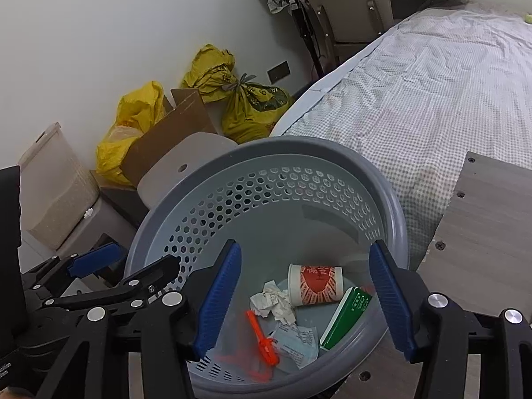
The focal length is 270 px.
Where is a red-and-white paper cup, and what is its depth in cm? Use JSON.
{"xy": [312, 284], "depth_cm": 37.8}
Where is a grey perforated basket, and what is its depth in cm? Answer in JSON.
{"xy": [294, 199], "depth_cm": 34.7}
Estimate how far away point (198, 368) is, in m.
0.175
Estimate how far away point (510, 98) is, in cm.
42.0
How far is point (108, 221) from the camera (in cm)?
72.5
